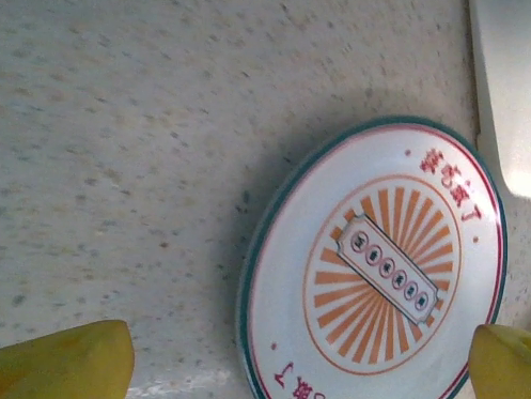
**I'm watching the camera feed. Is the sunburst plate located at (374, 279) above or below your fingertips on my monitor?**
above

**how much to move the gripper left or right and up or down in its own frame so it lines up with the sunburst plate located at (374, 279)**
4.0 cm to the right, 7.1 cm down

